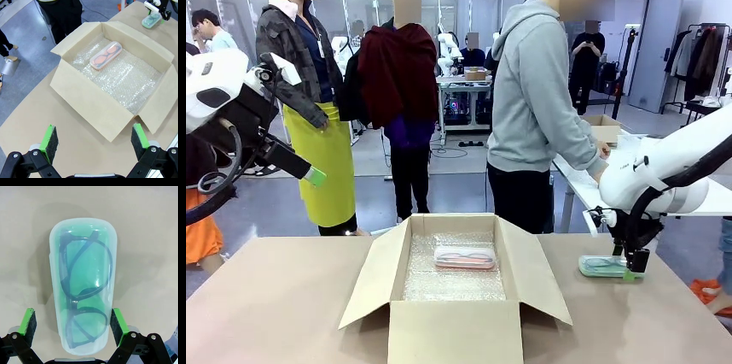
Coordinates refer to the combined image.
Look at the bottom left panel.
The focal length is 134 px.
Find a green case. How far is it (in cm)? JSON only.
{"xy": [82, 280], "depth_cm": 11.4}
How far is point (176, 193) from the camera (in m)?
0.122
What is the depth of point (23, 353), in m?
0.071
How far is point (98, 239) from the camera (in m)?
0.105
